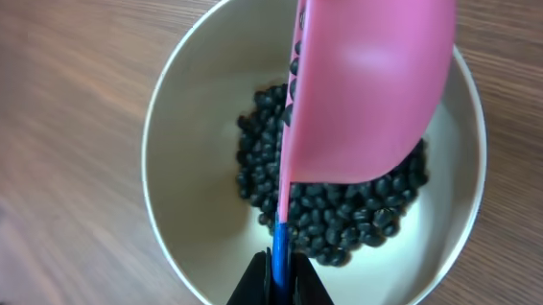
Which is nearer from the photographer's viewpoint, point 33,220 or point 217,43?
point 217,43

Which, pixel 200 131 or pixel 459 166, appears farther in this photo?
pixel 200 131

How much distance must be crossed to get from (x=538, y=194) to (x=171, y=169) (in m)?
0.21

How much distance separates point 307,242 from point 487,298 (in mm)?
114

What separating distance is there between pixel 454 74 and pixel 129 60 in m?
0.34

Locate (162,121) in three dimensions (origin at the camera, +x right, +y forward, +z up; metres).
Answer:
(-0.064, 0.184, 0.018)

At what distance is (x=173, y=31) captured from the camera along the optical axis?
319mm

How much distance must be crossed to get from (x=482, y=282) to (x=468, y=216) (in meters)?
0.12

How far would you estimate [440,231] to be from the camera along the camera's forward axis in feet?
0.43

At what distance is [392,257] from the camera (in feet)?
0.52

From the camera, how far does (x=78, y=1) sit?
1.329 feet

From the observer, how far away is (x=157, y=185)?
183mm

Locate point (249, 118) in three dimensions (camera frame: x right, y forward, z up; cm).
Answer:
(-1.5, 21.6, 2.4)

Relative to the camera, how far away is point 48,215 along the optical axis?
1.362 ft

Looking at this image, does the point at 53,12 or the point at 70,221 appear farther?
the point at 53,12

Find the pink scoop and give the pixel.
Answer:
(371, 78)

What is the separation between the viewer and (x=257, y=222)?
21.0cm

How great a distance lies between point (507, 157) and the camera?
18.0 centimetres

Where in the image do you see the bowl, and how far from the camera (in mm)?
(185, 174), 197 mm
